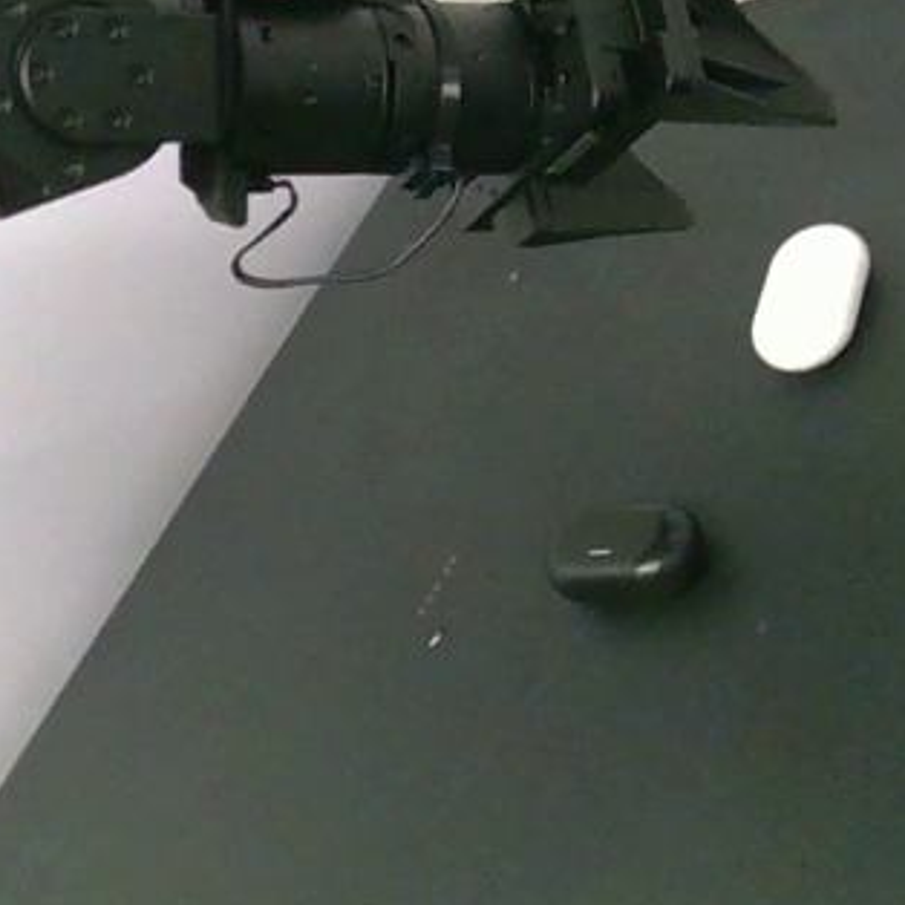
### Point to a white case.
(814, 298)

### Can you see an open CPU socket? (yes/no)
no

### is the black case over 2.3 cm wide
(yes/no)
yes

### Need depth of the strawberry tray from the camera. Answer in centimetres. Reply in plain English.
I'd need a view that shows the strawberry tray, and this one doesn't.

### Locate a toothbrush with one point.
I'd need a view that shows the toothbrush, and this one doesn't.

